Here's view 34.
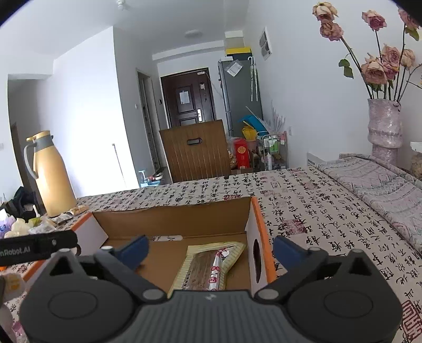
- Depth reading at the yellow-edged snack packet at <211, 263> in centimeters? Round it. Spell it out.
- twenty-four centimetres
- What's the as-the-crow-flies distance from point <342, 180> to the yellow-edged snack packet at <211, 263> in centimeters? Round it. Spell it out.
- forty-one centimetres
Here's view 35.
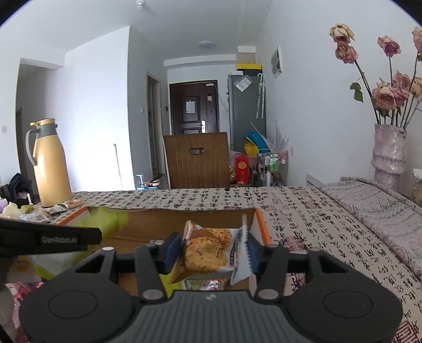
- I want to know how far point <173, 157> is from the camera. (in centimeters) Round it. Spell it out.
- one hundred eleven centimetres
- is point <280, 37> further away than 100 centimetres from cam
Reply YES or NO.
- YES
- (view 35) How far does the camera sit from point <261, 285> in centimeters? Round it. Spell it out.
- six centimetres
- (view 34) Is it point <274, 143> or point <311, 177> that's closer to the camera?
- point <311, 177>
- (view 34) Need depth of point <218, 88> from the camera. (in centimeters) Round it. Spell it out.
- four hundred seven centimetres
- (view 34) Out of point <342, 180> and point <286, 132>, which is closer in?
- point <342, 180>
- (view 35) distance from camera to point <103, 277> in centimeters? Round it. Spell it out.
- six centimetres
